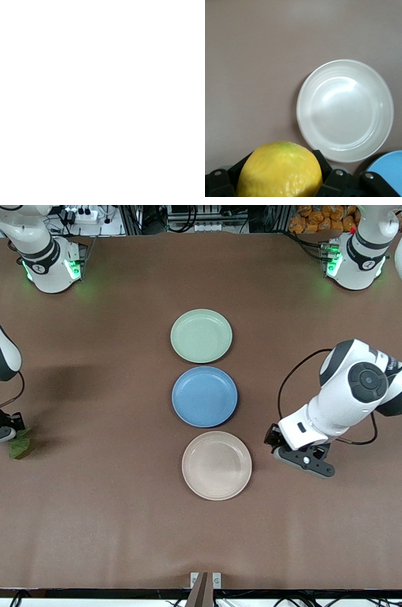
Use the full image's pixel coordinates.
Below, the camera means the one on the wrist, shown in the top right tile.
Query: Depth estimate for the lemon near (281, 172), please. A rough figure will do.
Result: Roughly 9 centimeters
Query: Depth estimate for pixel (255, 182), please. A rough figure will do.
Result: Roughly 9 centimeters
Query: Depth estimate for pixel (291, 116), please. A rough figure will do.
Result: Roughly 31 centimeters
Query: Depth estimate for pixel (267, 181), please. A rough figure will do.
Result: Roughly 9 centimeters
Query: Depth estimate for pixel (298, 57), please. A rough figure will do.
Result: Roughly 32 centimeters
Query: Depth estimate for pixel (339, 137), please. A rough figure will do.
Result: Roughly 32 centimeters
